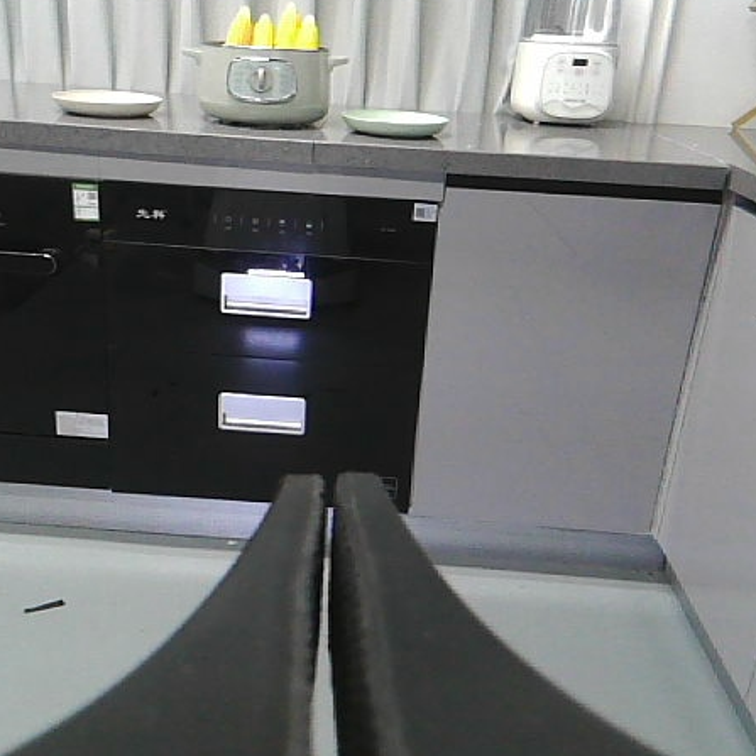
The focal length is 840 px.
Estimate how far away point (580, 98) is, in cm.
175.5
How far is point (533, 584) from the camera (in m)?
1.625
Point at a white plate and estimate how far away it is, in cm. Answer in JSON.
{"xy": [93, 104], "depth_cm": 147.8}
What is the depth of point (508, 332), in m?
1.502
